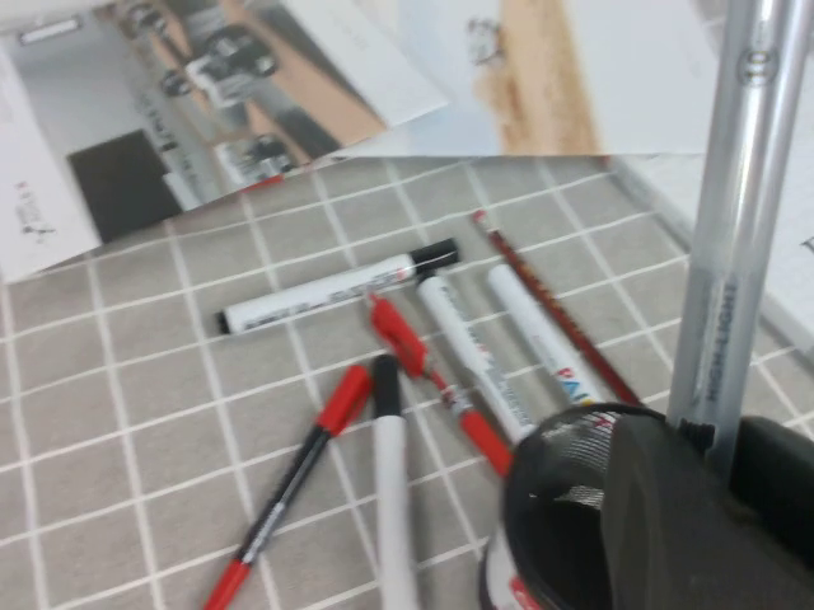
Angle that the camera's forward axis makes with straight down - 35°
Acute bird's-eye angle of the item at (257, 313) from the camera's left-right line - 24°
